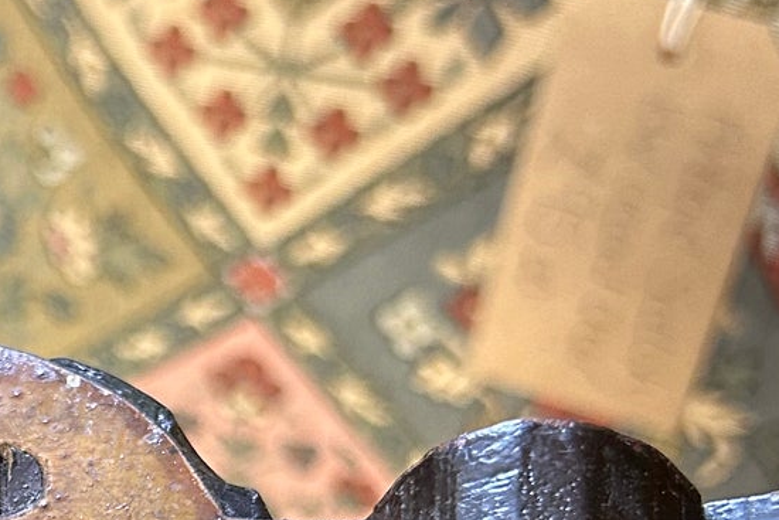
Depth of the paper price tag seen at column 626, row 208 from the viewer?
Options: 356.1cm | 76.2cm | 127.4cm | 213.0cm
76.2cm
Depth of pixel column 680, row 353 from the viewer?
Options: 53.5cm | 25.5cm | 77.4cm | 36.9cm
77.4cm
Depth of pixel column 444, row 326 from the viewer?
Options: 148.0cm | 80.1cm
80.1cm
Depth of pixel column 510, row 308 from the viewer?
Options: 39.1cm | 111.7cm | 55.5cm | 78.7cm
78.7cm
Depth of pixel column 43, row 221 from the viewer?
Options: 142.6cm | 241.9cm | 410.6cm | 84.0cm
84.0cm
